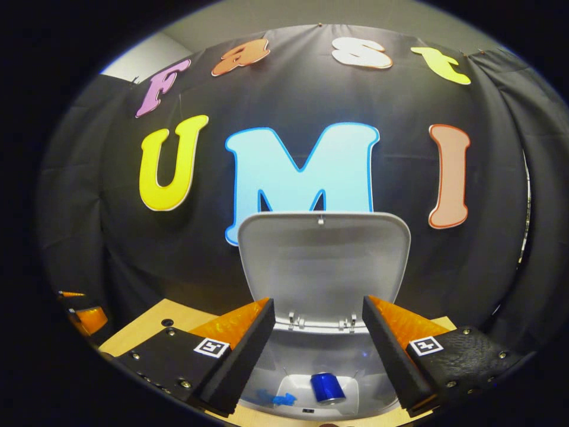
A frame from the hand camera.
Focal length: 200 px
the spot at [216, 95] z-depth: 42.3 cm
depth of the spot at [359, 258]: 18.7 cm
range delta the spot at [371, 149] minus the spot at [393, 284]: 16.4 cm
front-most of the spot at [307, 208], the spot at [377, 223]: The spot at [377, 223]
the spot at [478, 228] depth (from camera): 31.7 cm
